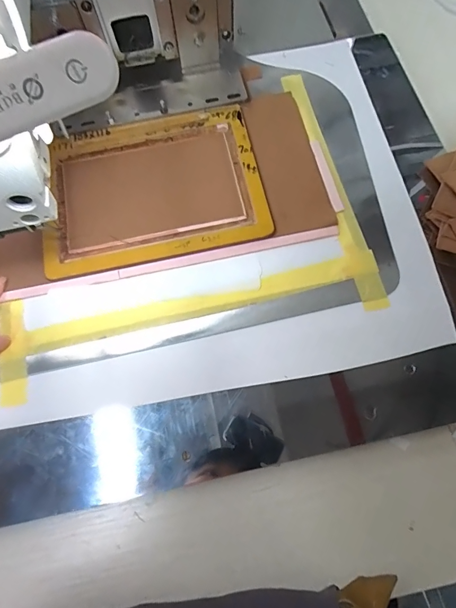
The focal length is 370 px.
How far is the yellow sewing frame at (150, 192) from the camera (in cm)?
38.8
